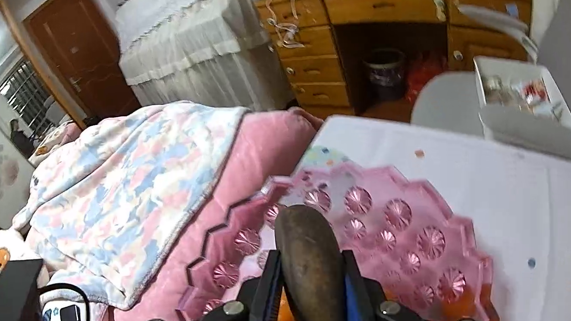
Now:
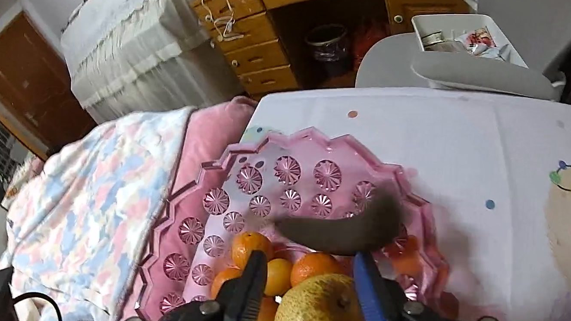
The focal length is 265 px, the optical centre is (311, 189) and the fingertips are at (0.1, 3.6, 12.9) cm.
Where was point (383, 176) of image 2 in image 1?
[452, 225]
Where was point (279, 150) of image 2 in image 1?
[352, 180]
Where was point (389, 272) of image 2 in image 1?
[439, 313]
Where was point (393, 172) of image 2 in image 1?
[462, 224]
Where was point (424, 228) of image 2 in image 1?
[482, 281]
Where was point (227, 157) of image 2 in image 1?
[299, 176]
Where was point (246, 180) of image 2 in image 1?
[314, 203]
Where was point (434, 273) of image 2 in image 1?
out of view
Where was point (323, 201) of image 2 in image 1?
[387, 237]
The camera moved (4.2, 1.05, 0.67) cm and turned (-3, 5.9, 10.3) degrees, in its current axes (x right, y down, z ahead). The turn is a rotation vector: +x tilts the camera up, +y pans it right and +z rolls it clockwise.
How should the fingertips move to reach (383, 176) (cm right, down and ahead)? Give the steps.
Same point in image 1: (452, 225)
Lens distortion: too large to triangulate
Depth by eye ≈ 19.5 cm
Right of the camera = (x − centre x) × depth / focal length = (383 − 311) × 19.5 / 265 = 5.3 cm
Down from the camera = (y − centre y) × depth / focal length = (176 − 189) × 19.5 / 265 = -1.0 cm
From the fingertips = (right, down, depth) − fingertips = (5.3, -1.0, 19.5) − (0.1, 3.6, 12.9) = (5.2, -4.6, 6.6) cm
Between the fingers? no
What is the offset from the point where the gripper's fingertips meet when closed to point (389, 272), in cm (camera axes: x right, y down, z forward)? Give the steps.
Same point in image 1: (439, 313)
Lens distortion: too large to triangulate
Depth by eye ≈ 18.9 cm
Right of the camera ≈ 6.0 cm
Down from the camera ≈ 6.3 cm
From the fingertips = (right, down, depth) − fingertips = (6.0, 6.3, 18.9) − (0.1, 3.6, 12.9) = (5.9, 2.7, 6.0) cm
Between the fingers? no
